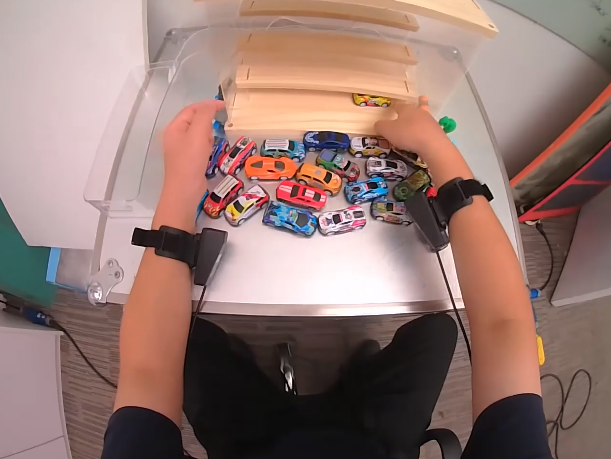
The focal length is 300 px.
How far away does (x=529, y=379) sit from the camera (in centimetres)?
20.4

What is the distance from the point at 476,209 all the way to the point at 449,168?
0.06 meters

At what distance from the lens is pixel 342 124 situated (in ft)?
1.46

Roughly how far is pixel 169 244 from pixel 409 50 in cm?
47.6

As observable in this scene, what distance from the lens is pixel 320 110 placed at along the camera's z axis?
45.3 centimetres

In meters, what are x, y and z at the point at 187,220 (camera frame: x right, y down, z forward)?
(-0.141, -0.011, 0.335)

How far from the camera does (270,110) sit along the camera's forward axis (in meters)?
0.45

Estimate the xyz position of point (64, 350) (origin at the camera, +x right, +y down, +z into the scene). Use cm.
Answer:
(-108.1, 53.6, 90.8)

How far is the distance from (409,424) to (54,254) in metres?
1.28

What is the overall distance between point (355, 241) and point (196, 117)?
26.5 cm

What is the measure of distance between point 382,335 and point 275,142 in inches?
34.92

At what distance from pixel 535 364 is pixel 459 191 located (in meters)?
0.21

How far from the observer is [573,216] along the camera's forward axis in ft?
4.17

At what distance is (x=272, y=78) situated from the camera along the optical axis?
1.387 feet

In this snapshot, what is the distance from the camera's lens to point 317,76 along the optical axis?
1.403 ft

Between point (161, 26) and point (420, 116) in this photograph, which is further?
point (161, 26)

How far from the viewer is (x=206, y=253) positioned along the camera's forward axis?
0.34 metres

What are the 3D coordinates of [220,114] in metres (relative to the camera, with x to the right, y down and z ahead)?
(-0.134, -0.182, 0.433)

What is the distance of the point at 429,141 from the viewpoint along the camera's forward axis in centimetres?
32.7
